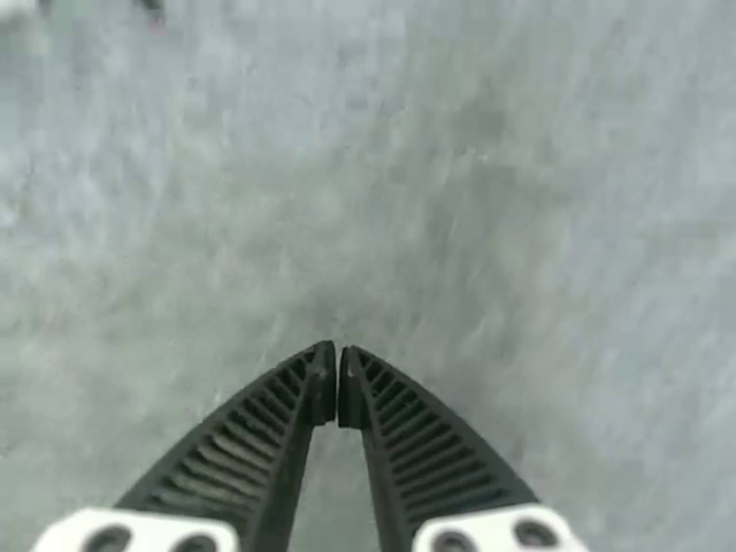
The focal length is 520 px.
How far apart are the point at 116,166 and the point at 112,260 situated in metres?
0.03

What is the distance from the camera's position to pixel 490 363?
5.72 inches

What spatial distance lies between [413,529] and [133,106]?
123 millimetres

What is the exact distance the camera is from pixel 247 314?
13.6cm

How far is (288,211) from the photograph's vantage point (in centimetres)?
14.1

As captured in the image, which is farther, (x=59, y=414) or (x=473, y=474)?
(x=59, y=414)

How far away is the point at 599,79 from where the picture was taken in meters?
0.16

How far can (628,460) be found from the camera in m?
0.15

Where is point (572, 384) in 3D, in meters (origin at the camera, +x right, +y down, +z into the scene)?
(0.055, 0.031, 0.149)

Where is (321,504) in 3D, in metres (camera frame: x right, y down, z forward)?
(-0.015, 0.058, 0.132)

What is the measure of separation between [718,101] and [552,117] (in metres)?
0.06

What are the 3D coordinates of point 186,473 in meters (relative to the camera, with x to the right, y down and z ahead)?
(-0.031, 0.032, 0.085)

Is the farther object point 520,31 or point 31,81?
point 520,31

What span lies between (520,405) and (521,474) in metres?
0.02

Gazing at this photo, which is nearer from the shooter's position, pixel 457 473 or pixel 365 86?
pixel 457 473

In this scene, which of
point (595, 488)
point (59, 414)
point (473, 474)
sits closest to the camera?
point (473, 474)

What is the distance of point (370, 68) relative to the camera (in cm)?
14.8

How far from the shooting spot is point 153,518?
0.238 feet

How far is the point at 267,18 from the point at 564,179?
9.7cm

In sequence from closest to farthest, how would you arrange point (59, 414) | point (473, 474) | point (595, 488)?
point (473, 474)
point (59, 414)
point (595, 488)

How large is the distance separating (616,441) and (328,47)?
0.14 m

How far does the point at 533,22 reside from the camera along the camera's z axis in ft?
0.52

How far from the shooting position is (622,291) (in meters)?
0.15
